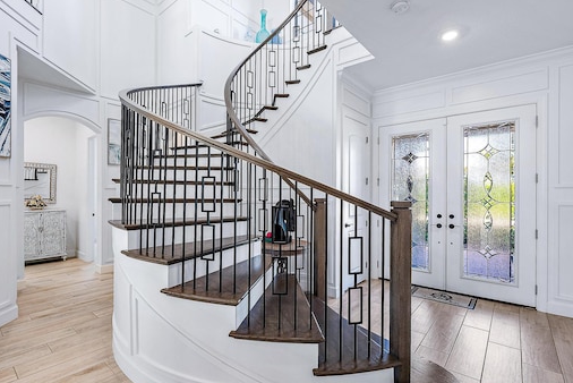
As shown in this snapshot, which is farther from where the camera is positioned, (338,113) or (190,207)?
(338,113)

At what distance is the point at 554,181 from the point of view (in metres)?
3.32

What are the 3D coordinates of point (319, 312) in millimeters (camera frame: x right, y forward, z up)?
(245, 2313, -930)

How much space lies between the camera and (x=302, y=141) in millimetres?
3901

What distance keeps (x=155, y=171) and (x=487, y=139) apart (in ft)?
12.5

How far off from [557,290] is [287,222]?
295 cm

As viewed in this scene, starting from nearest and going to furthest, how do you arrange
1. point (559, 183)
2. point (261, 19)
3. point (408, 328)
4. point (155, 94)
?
point (408, 328), point (559, 183), point (155, 94), point (261, 19)

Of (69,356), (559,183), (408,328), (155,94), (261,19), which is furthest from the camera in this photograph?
(261,19)

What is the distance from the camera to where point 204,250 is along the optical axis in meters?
1.95

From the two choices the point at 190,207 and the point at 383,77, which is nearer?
the point at 190,207

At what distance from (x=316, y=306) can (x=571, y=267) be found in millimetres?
2727

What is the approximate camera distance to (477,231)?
374 centimetres

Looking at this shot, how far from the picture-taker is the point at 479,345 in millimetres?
2563

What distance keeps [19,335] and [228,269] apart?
2013 mm

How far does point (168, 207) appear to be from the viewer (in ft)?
8.56

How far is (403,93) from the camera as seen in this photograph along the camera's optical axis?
4.25 meters

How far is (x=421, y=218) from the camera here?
4.10 metres

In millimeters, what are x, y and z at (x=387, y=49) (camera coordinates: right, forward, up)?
(1013, 3197, 1441)

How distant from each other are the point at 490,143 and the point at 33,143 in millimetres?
7077

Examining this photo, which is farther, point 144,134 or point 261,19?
point 261,19

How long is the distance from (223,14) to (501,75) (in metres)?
4.29

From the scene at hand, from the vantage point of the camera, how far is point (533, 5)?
2557 mm

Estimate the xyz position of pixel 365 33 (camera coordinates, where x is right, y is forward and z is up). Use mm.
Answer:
(713, 2902, 1461)
